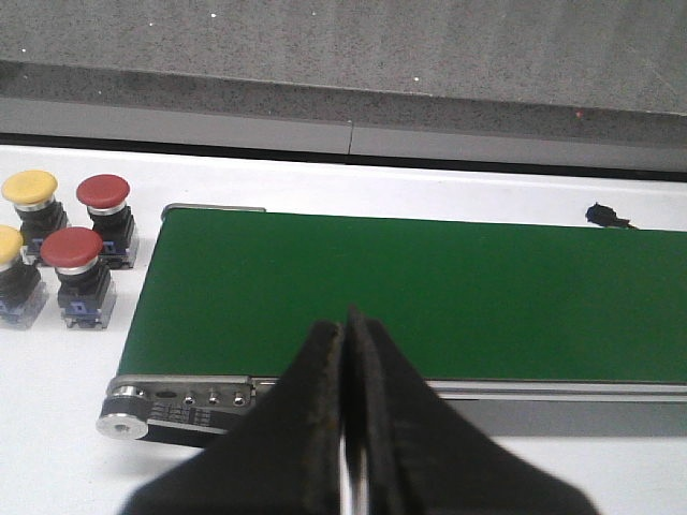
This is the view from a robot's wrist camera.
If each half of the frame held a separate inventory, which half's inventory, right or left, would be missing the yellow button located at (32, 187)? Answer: right
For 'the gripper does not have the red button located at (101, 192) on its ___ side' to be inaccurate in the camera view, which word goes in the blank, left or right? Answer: left
